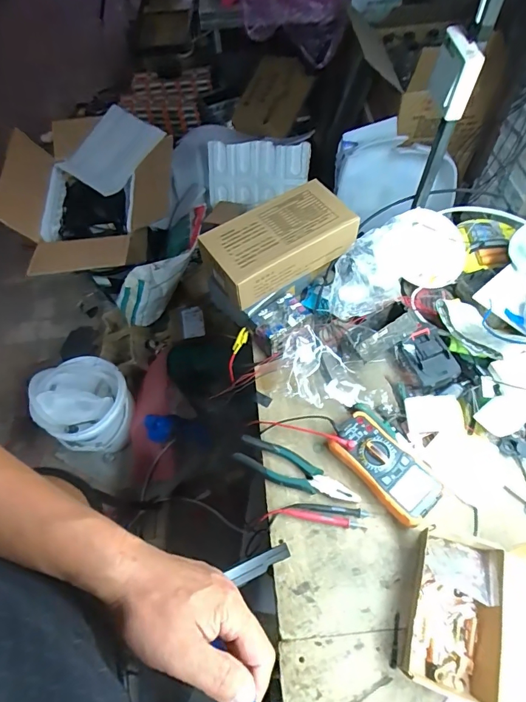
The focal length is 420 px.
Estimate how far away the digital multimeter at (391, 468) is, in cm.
64.3
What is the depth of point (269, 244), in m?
0.72
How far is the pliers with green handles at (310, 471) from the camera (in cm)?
65.3
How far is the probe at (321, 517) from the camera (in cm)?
62.9
